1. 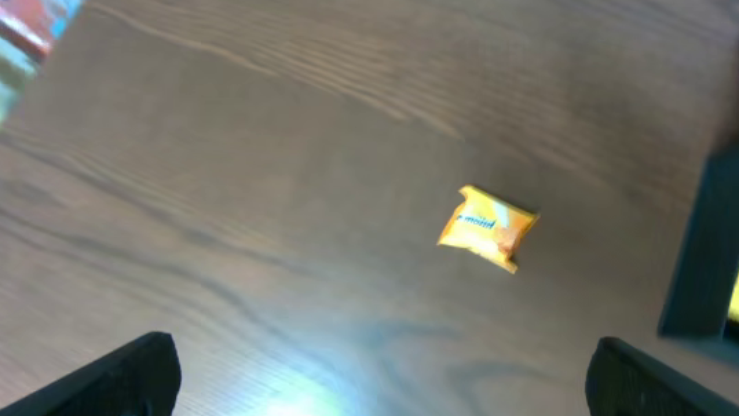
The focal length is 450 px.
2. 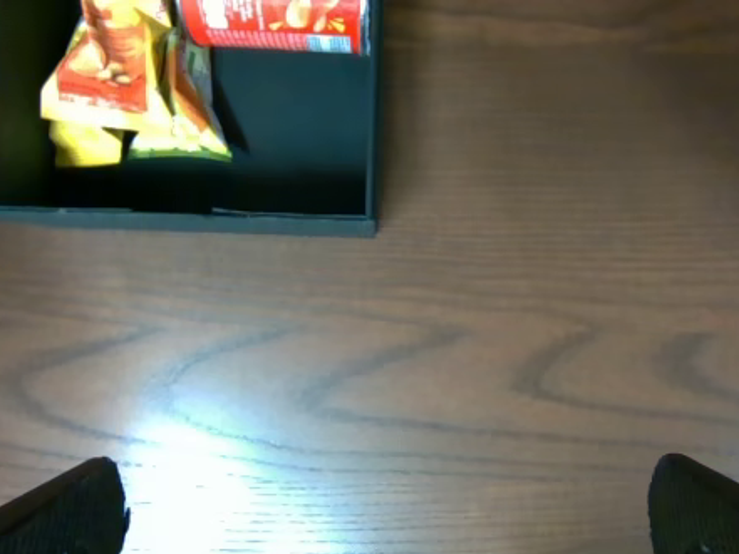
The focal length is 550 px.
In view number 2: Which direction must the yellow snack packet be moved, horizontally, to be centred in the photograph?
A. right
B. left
A. right
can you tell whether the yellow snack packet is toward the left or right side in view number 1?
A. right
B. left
A. right
